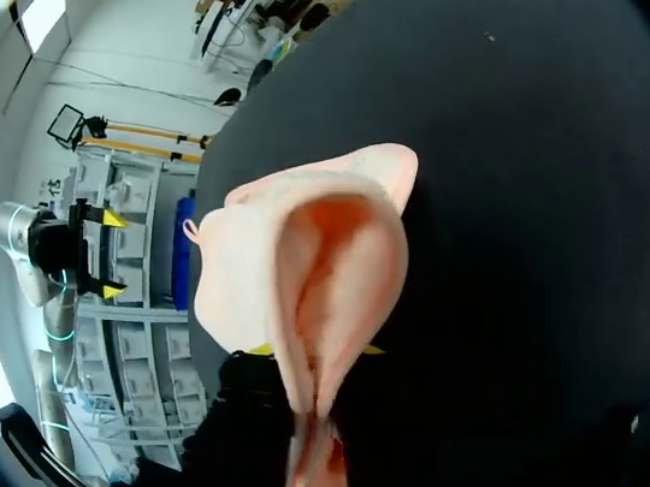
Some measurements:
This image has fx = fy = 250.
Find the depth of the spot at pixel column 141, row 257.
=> 1.51 metres
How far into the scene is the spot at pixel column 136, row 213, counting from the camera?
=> 1.55 metres
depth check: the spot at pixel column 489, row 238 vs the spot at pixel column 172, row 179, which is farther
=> The spot at pixel column 172, row 179
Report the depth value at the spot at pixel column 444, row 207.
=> 0.11 metres
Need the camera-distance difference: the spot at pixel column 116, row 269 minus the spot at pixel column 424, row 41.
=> 1.22 metres
